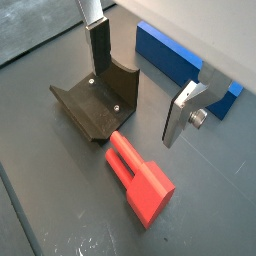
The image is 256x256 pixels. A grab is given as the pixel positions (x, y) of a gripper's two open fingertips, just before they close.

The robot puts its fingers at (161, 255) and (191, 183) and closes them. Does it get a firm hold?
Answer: No

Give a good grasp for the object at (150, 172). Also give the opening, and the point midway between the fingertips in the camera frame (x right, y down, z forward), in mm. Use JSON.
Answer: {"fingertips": [[128, 220], [160, 158]], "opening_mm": 82, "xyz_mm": [28, 61, 214]}

